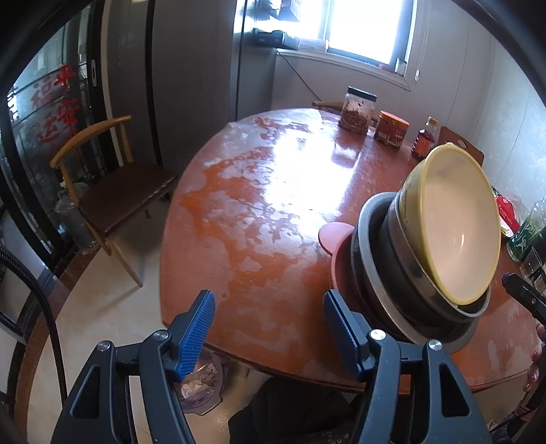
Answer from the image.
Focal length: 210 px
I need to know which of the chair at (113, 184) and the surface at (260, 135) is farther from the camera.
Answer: The chair at (113, 184).
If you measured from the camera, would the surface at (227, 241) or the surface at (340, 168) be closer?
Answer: The surface at (227, 241).
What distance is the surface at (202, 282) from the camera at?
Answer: About 17.2 centimeters.
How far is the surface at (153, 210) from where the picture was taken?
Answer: About 124.9 centimeters.
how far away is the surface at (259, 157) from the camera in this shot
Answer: About 33.3 centimeters.
